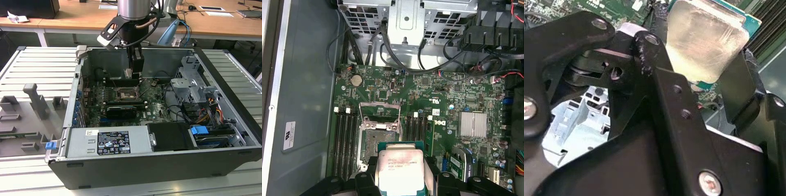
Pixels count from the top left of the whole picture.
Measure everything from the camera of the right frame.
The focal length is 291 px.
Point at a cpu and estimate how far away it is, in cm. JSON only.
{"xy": [707, 36], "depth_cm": 14.8}
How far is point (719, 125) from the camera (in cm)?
33.3
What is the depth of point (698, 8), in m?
0.146
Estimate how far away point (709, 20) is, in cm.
14.6
